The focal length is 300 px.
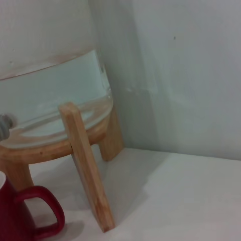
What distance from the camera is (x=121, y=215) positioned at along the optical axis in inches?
13.84

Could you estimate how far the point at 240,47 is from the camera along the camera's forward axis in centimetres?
34.0

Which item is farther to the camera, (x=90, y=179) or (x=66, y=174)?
(x=66, y=174)

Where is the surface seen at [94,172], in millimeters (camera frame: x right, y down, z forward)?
(-26, 51, 301)

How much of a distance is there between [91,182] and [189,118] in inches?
7.01

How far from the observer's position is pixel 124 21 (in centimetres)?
40.2

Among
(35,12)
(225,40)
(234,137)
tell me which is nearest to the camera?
(35,12)

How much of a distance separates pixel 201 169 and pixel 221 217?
0.093m

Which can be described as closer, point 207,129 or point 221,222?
point 221,222

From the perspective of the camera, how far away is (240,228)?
0.295 metres

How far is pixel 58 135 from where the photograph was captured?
316 millimetres

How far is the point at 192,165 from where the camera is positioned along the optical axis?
0.414 meters

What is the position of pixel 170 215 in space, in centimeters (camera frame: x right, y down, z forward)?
(5.5, 10.4, 33.3)

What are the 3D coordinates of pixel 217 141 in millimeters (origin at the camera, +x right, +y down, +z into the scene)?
(130, 28, 409)

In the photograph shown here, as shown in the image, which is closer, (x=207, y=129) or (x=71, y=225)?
(x=71, y=225)

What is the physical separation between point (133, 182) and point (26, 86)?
0.192 metres

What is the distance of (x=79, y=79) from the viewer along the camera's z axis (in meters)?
0.319

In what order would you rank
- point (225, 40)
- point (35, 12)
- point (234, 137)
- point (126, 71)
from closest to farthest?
point (35, 12)
point (225, 40)
point (234, 137)
point (126, 71)

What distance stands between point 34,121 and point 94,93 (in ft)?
0.229

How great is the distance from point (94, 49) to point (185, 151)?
209 mm

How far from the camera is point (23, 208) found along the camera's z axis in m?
0.314

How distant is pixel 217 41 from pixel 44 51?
7.60 inches

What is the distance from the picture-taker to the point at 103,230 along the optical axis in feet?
1.084
